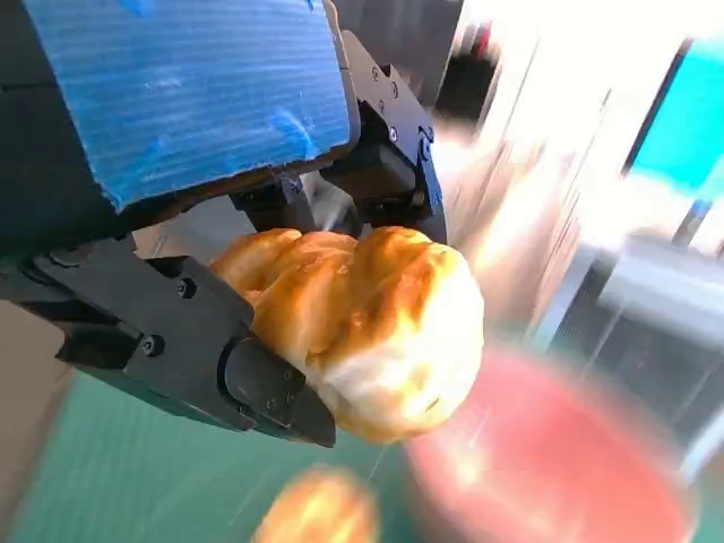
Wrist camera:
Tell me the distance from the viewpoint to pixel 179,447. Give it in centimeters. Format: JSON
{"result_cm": 35.2}

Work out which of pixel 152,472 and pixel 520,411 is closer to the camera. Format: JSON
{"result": "pixel 152,472"}

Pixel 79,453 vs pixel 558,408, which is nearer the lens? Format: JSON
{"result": "pixel 79,453"}

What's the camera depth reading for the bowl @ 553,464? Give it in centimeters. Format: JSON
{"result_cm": 35.9}

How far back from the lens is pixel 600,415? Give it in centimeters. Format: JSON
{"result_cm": 37.7}

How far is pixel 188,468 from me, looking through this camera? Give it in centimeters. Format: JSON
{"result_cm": 33.8}

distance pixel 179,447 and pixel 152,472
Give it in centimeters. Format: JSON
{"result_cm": 2.8}

